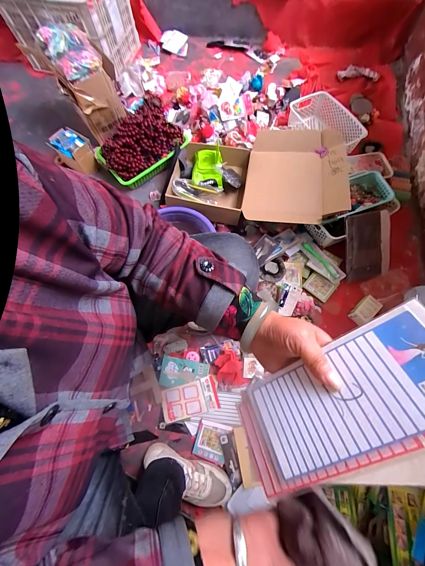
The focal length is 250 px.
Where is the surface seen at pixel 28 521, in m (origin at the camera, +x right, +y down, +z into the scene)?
(-0.148, 0.192, 0.201)

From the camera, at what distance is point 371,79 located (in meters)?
1.177

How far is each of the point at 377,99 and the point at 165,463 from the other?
167.7 centimetres

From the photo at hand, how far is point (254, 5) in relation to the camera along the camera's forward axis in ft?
3.956

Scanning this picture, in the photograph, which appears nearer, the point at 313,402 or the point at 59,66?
the point at 313,402

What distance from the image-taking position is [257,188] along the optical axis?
3.055 feet

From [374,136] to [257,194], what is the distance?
634mm

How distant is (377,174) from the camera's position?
855mm

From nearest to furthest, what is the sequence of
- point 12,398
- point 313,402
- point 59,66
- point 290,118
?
1. point 12,398
2. point 313,402
3. point 59,66
4. point 290,118

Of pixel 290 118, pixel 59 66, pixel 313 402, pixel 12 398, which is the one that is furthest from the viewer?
pixel 290 118

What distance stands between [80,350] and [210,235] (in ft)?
0.825

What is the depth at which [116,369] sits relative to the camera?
0.987 ft

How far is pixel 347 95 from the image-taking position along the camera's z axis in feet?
3.706

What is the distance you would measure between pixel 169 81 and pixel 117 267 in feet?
4.743

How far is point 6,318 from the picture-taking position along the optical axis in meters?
0.177

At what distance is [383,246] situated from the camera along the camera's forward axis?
0.868 m

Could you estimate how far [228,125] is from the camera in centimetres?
108.0

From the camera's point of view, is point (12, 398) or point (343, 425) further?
point (343, 425)

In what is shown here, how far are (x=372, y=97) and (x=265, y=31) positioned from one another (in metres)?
0.671

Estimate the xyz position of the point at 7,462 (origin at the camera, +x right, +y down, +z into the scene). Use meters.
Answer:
(-0.158, 0.139, 0.194)

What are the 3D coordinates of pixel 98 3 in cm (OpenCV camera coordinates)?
(-50.2, -123.3, 110.6)

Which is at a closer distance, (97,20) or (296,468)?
(296,468)

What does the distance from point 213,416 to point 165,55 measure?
1843 millimetres
